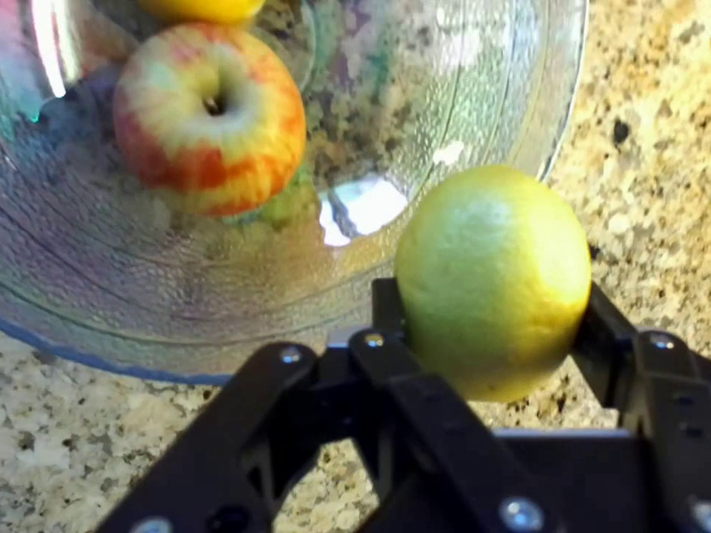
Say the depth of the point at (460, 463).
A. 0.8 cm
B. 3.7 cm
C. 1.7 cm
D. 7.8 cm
D
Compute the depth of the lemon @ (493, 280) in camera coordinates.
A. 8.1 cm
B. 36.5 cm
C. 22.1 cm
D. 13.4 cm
D
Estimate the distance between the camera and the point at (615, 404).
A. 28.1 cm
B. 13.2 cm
B
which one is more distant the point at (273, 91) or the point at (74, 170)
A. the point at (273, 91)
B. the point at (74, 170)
B
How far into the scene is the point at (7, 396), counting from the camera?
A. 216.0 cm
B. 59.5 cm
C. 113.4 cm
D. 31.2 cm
D
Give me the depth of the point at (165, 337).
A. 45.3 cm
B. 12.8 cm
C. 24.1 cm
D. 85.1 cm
C
